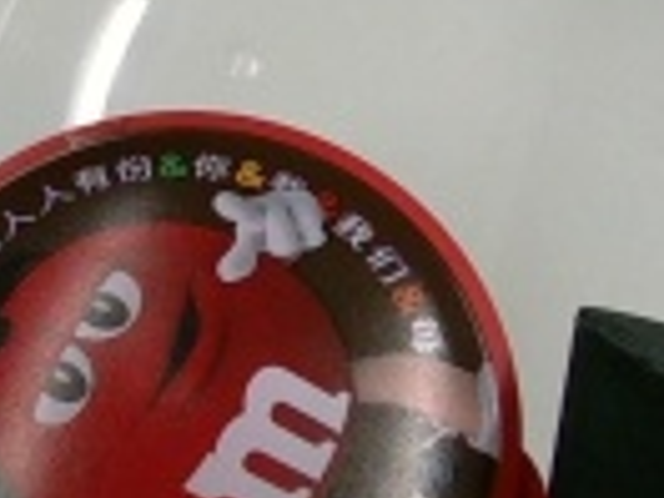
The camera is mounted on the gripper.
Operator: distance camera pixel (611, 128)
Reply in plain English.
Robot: Pixel (611, 128) sits 0.211 meters from the camera.
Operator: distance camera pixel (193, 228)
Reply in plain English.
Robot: Pixel (193, 228) sits 0.111 meters from the camera.
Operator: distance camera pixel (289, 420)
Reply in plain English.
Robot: Pixel (289, 420) sits 0.104 meters from the camera.
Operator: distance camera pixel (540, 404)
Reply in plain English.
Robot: Pixel (540, 404) sits 0.189 meters from the camera.
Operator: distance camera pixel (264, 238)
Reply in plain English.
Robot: Pixel (264, 238) sits 0.111 meters from the camera.
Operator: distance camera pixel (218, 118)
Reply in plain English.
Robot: Pixel (218, 118) sits 0.118 meters from the camera.
